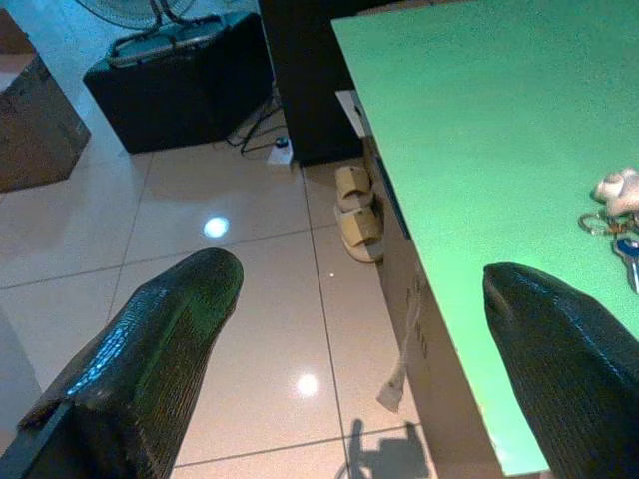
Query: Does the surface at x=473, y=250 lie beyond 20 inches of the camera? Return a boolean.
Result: false
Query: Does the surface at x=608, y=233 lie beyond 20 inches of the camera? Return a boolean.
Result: false
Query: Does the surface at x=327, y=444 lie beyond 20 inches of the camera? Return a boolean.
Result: true
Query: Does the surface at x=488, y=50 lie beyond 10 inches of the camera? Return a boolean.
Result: true
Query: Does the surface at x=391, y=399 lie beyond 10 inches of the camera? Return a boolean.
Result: true
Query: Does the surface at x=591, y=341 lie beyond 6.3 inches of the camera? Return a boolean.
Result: false
